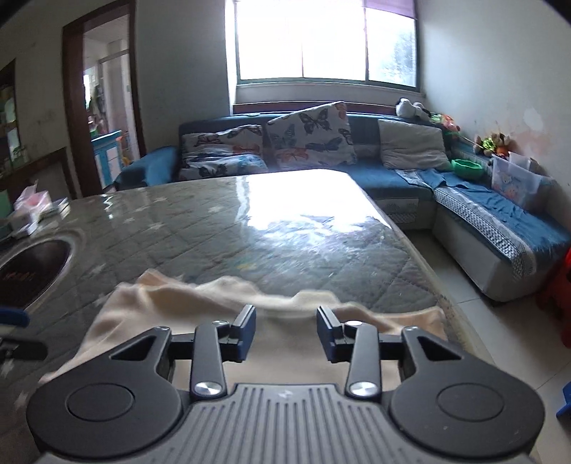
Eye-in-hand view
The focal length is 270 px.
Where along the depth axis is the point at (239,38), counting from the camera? roughly 2114mm
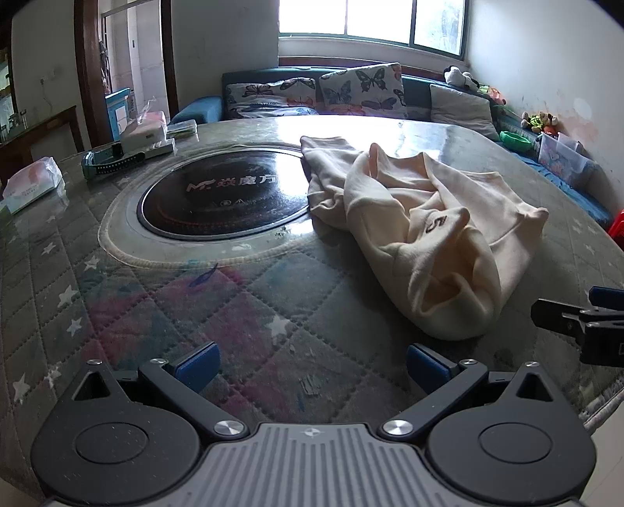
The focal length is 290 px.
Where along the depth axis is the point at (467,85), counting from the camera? roughly 1834mm
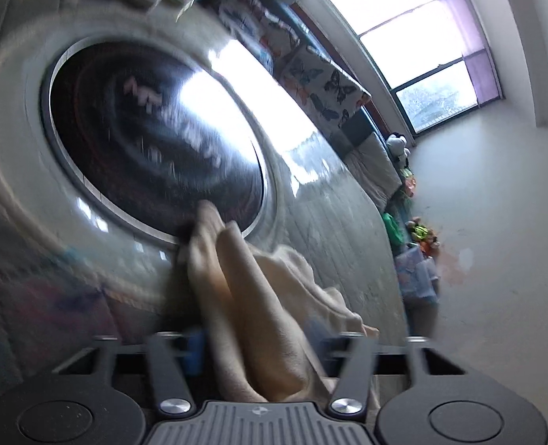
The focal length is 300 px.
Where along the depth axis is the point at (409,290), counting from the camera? roughly 1973mm
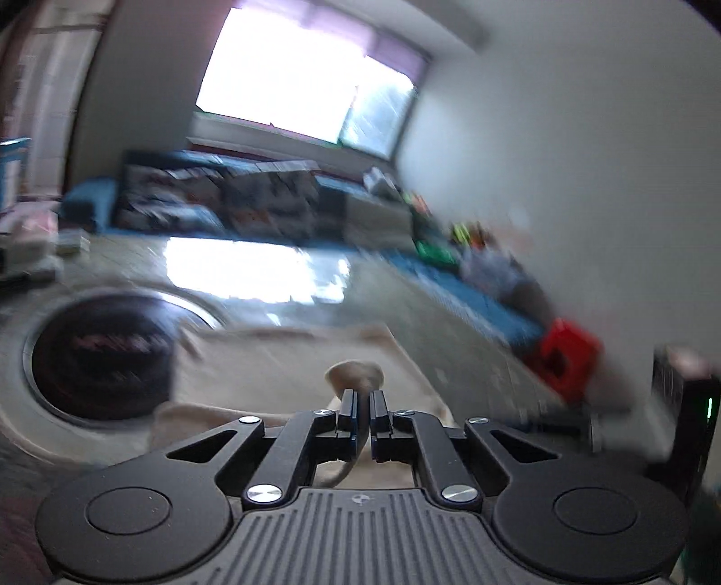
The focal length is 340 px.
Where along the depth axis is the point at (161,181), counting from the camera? roughly 1545mm
